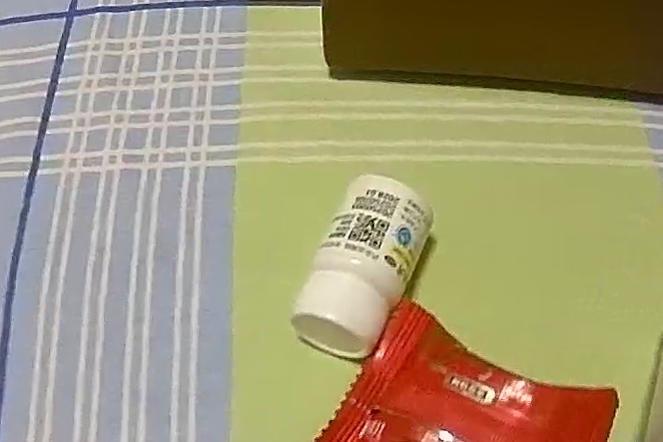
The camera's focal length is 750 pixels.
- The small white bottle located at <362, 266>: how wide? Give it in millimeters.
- 26 millimeters.
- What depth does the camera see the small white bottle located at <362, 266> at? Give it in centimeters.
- 19.8 centimeters.
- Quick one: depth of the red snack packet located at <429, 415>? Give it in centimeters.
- 18.6 centimeters.
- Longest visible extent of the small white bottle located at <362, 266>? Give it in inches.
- 2.0 inches.
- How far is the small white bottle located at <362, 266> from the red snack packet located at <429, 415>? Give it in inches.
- 1.7 inches.
